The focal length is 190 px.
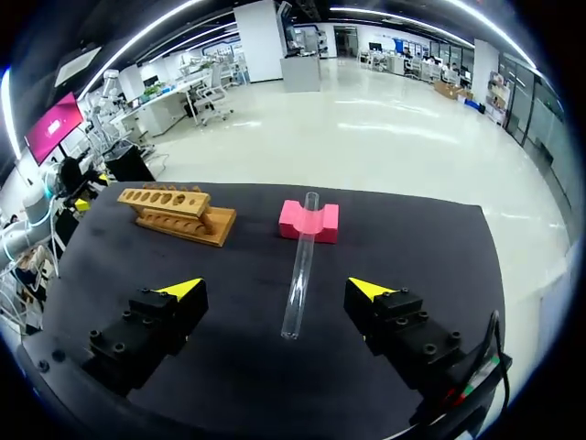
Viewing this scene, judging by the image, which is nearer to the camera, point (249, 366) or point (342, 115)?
point (249, 366)

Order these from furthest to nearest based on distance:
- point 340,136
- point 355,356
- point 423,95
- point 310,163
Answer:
1. point 423,95
2. point 340,136
3. point 310,163
4. point 355,356

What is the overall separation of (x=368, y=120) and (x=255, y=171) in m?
1.726

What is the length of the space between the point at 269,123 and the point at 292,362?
103.22 inches

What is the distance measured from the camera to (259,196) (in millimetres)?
350

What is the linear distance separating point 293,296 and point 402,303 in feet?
0.579

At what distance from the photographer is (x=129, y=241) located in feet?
1.063

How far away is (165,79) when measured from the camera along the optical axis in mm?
4309

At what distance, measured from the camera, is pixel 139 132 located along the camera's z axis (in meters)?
2.998

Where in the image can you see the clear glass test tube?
[299, 266]

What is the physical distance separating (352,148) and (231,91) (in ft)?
12.720

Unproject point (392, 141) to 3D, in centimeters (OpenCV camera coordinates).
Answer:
(127.2, -82.0, 183.9)

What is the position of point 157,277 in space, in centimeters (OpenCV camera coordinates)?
(-20.8, 10.7, 26.4)

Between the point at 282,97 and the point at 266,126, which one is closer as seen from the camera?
the point at 266,126

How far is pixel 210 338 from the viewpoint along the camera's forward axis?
0.653 feet

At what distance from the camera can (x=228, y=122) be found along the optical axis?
265.6 centimetres

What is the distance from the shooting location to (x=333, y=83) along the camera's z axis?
10.993 ft

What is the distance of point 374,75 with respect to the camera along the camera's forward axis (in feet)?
12.296
